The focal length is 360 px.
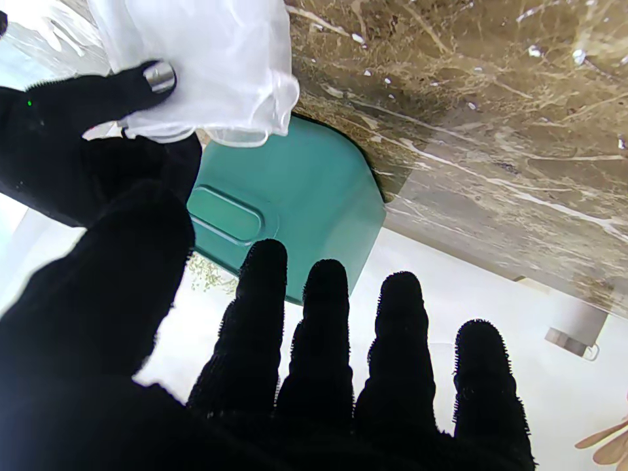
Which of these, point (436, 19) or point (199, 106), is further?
point (199, 106)

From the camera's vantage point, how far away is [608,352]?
1.593 ft

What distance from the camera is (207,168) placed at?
0.318 m

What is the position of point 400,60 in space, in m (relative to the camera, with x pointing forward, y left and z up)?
(0.184, -0.043, 0.088)

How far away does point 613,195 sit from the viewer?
0.207m

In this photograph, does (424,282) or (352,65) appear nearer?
(352,65)

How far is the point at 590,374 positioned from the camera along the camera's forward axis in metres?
0.485

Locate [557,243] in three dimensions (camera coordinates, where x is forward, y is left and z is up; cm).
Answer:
(31.3, -20.4, -0.7)

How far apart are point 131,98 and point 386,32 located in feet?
0.433

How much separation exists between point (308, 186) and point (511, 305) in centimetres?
41.2

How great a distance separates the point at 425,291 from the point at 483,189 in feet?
1.124

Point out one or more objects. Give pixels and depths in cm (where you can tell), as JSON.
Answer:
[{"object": "gloves", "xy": [197, 66]}, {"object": "container", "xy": [288, 203], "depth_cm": 29.2}]

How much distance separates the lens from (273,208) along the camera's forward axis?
290 mm

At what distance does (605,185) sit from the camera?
0.201 meters

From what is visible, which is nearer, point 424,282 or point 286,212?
point 286,212

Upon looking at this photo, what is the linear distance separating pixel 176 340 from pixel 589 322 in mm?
711

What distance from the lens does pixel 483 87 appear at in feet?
0.571

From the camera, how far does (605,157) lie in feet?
0.590
